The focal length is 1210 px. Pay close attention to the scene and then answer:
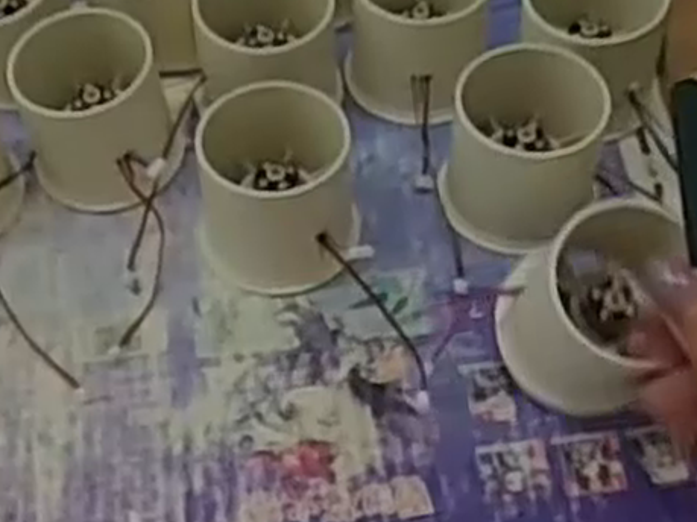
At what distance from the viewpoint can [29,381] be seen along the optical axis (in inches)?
15.80

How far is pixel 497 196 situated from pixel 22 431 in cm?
18.0

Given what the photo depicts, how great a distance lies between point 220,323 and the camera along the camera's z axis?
41.4cm

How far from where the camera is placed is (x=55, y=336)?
1.348 feet

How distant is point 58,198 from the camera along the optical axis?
44.4 centimetres

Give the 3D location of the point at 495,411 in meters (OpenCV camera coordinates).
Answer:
(0.048, 0.049, 0.391)

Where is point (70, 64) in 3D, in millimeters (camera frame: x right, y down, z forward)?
(-100, -71, 437)

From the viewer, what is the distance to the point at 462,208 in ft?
1.42

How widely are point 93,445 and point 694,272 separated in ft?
0.64

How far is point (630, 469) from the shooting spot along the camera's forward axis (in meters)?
0.38

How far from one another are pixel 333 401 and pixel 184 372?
2.01 inches

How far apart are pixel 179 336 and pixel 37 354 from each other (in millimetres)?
49

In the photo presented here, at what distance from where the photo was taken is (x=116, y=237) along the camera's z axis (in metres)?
0.44

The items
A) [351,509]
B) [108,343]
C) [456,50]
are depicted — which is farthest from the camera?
[456,50]

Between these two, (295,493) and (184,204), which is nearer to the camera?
(295,493)

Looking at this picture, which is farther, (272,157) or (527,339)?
(272,157)

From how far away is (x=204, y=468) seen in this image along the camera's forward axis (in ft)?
1.25

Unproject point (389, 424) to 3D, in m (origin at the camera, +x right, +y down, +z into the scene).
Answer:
(0.013, 0.053, 0.390)

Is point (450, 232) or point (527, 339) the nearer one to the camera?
point (527, 339)

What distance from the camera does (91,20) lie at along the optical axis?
1.439 feet

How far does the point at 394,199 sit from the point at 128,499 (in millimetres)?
148

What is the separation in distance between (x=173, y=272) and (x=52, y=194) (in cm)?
6.0

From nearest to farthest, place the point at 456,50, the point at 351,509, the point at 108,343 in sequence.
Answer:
the point at 351,509 → the point at 108,343 → the point at 456,50
